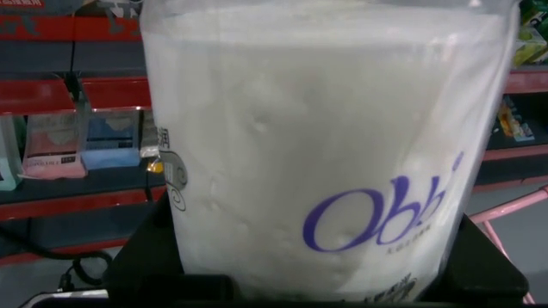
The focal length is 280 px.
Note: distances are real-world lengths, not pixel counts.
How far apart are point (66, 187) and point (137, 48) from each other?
48.3 cm

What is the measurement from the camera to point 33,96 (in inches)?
11.55

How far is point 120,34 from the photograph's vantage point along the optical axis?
31.1 cm

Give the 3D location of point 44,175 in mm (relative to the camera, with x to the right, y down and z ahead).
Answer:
(-504, 46, 616)

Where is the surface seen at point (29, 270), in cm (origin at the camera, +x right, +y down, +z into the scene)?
(-82.0, 39.2, 94.5)

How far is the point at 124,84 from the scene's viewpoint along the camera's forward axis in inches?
12.01

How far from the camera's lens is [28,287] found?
36.71 inches

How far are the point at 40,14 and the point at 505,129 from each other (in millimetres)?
1233

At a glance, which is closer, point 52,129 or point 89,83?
point 89,83

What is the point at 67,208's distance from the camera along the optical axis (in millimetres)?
643

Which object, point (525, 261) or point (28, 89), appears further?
point (525, 261)

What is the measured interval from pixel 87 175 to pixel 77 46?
0.438m

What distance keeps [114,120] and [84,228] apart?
52.0cm

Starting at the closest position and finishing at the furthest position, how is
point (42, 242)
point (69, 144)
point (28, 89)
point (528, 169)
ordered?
point (28, 89) < point (69, 144) < point (42, 242) < point (528, 169)

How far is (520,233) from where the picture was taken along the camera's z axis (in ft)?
4.673

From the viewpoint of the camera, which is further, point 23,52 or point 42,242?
point 42,242

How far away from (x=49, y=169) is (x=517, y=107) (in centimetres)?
142.9

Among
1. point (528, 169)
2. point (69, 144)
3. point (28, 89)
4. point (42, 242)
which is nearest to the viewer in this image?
point (28, 89)

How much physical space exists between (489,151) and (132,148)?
3.533ft

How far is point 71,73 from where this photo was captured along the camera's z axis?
295mm

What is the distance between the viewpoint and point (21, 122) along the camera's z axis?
616mm

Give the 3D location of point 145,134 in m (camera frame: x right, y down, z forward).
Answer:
(-0.311, -0.046, 0.679)

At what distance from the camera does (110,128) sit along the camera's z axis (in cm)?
66.2
